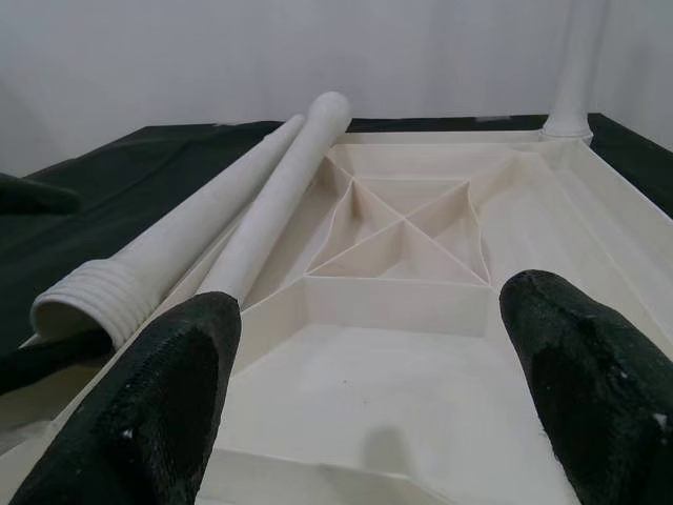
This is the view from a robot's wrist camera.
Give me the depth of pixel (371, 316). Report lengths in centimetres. about 22.7 centimetres
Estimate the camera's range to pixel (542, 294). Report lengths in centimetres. about 8.5 centimetres
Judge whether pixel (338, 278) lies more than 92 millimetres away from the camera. yes
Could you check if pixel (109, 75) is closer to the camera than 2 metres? yes
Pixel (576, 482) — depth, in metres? about 0.073 metres
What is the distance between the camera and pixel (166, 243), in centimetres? about 24.2 centimetres
